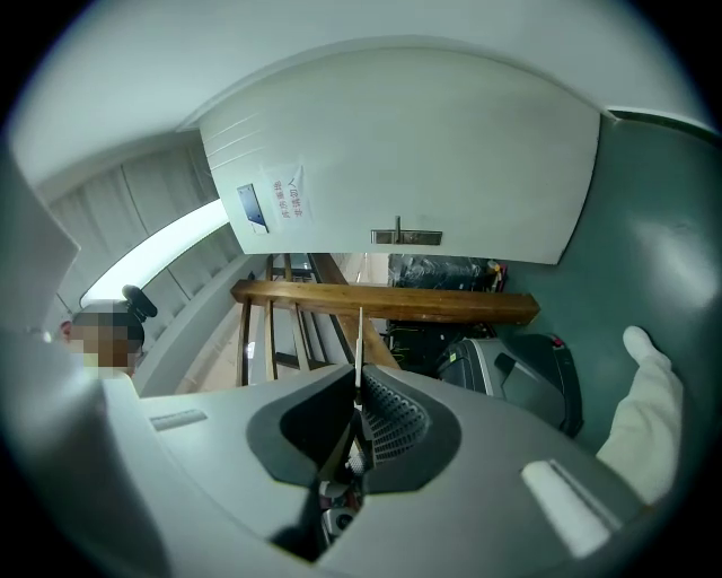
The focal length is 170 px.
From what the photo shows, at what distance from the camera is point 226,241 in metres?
1.388

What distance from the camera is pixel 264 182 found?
0.700 metres

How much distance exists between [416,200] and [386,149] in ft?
0.793

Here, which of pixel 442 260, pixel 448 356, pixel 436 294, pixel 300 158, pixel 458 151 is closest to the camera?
pixel 458 151

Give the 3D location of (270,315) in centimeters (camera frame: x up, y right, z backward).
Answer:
(-20.3, -63.1, -107.9)

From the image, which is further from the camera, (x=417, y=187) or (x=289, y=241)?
(x=289, y=241)

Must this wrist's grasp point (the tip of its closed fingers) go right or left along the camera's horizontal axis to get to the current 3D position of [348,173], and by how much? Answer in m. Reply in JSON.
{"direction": "left", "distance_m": 0.052}

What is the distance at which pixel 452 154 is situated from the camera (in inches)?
20.09

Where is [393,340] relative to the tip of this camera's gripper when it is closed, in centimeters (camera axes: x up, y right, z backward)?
(-46.6, 30.2, -145.9)

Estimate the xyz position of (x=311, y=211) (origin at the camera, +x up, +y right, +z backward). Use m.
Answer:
(0.364, -0.246, -0.779)

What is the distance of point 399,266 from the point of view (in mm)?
1575

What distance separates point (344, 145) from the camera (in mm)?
562

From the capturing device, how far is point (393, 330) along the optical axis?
1635 mm

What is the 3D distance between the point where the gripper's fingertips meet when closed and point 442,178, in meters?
0.756

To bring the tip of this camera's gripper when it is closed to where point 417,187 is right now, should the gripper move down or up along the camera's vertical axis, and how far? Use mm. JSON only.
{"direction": "up", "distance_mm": 458}

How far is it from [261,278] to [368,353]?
136.4cm

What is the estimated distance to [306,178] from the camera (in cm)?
67.5

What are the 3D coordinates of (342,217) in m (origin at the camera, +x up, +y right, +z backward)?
(0.327, -0.094, -0.776)

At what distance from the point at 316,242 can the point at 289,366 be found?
2127mm

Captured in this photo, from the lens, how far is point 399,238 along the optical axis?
2.601ft

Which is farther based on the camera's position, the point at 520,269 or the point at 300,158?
the point at 520,269

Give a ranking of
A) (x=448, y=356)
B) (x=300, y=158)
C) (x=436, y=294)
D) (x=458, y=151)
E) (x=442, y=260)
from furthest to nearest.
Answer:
(x=442, y=260)
(x=436, y=294)
(x=448, y=356)
(x=300, y=158)
(x=458, y=151)

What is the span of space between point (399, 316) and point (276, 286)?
926 mm

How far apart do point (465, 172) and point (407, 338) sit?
1395mm

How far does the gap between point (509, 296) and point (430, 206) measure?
0.873m

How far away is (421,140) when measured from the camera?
0.504 metres

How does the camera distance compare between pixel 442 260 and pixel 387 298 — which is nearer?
pixel 387 298
